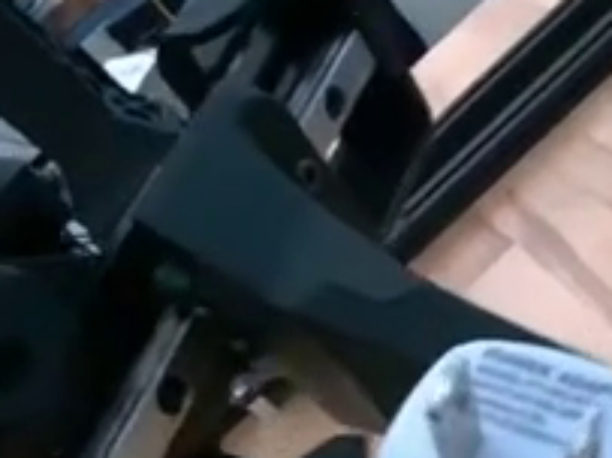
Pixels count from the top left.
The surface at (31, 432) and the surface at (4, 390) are 7 mm apart.
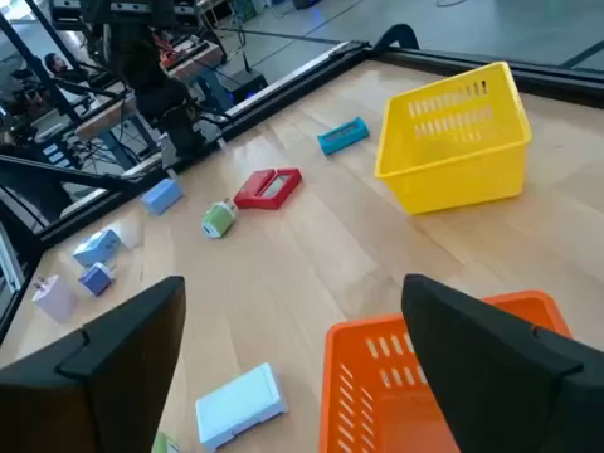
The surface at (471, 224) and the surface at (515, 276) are 64 mm apart.
